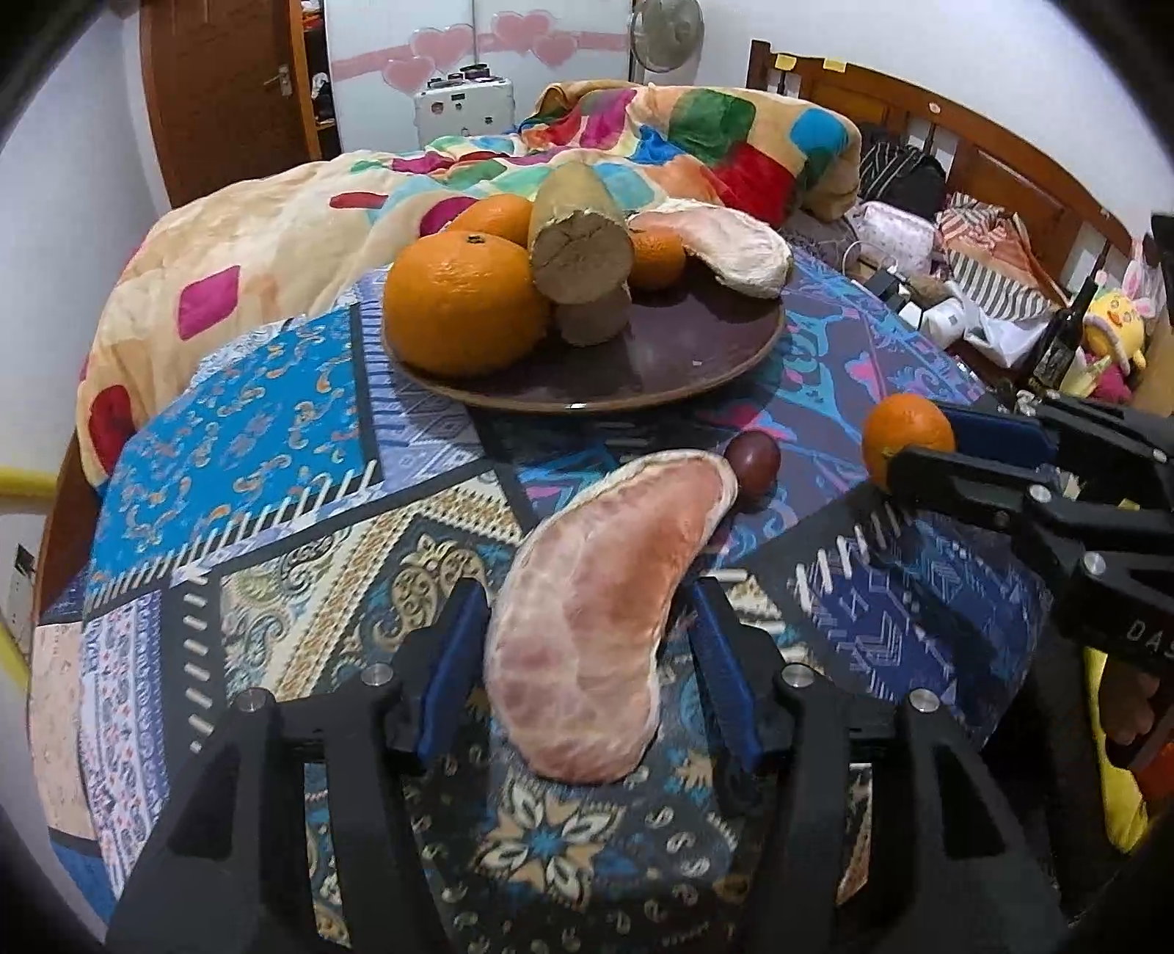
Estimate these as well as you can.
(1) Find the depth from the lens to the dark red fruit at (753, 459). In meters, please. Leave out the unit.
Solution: 0.139
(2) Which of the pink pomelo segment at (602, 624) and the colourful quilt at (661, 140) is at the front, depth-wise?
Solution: pink pomelo segment
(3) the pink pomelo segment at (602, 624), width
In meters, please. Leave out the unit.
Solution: 0.041
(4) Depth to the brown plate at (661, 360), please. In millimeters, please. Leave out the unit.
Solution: 184
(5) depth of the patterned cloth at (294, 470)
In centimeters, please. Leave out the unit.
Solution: 15.9
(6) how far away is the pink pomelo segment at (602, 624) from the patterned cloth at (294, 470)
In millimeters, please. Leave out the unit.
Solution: 142
